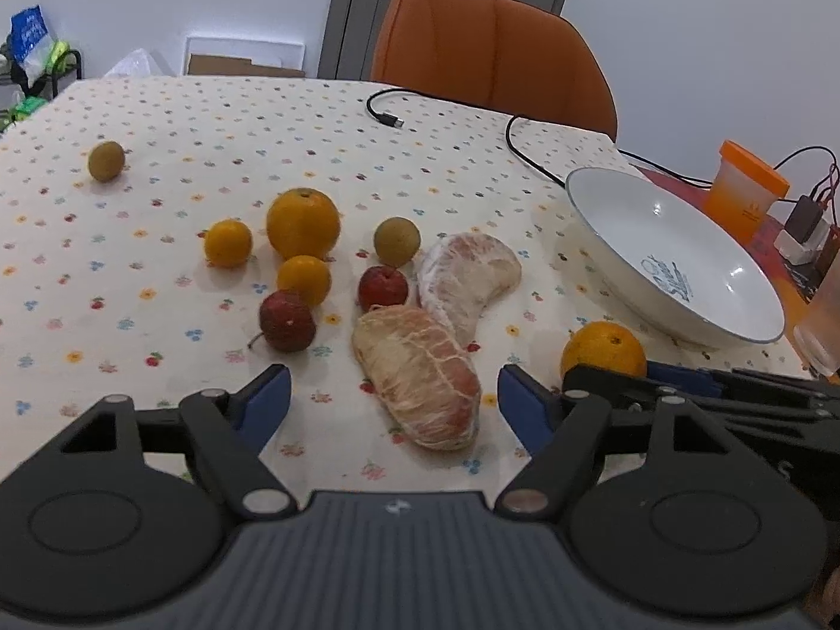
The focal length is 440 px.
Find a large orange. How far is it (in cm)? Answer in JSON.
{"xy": [304, 223], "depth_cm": 21.1}
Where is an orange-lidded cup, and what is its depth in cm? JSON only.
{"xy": [746, 185], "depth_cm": 37.6}
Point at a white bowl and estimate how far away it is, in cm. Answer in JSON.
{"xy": [670, 263], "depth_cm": 31.9}
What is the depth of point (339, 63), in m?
1.544
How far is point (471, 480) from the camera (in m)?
0.149
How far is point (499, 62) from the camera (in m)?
0.653
